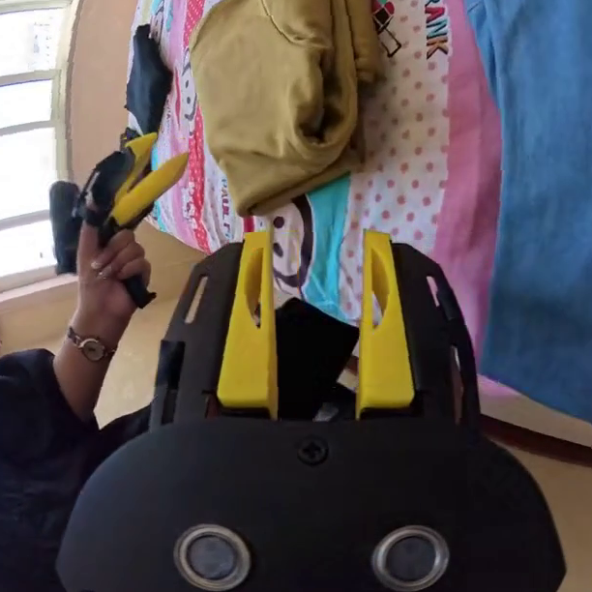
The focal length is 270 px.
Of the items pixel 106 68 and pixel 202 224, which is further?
pixel 106 68

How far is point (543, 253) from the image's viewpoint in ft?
0.350

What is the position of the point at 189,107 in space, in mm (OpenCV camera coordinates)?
(-241, -391, 461)

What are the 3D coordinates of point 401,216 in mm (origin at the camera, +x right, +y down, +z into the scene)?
(99, -72, 231)

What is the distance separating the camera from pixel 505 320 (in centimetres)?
14.0

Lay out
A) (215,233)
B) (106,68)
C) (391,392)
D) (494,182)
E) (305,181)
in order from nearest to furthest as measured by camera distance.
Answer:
(391,392), (494,182), (305,181), (215,233), (106,68)

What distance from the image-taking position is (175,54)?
1.494 ft

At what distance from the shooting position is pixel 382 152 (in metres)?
0.230

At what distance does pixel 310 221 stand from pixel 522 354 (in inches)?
10.15

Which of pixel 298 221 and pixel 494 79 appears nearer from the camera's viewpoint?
pixel 494 79

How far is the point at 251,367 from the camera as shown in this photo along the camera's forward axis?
0.237 feet

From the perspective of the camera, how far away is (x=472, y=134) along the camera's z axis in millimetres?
158

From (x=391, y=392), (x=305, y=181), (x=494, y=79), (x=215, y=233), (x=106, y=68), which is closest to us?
(x=391, y=392)

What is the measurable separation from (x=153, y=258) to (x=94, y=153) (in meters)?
0.758

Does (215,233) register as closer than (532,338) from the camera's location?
No

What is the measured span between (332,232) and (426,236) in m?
0.116

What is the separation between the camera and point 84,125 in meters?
0.988

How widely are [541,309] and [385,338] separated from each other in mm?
121

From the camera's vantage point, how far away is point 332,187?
286 millimetres

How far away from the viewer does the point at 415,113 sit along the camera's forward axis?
0.188m

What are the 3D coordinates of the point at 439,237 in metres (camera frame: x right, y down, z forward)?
(0.122, -0.046, 0.205)

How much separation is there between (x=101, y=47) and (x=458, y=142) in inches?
68.99

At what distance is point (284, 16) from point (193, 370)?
0.277 meters
